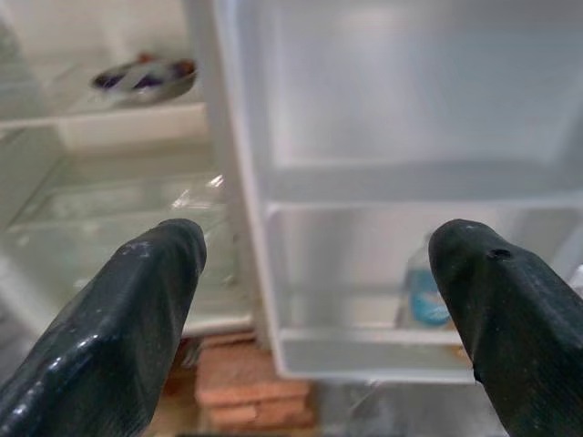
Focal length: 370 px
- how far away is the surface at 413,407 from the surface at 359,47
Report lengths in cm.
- 82.2 cm or so.
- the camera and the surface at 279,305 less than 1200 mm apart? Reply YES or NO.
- YES
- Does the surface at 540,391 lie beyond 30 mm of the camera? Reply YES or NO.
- YES
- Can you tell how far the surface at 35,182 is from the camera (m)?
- I'd say 0.721 m.
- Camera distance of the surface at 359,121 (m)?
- 0.393 m.
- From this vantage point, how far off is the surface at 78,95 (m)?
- 0.547 m or so.
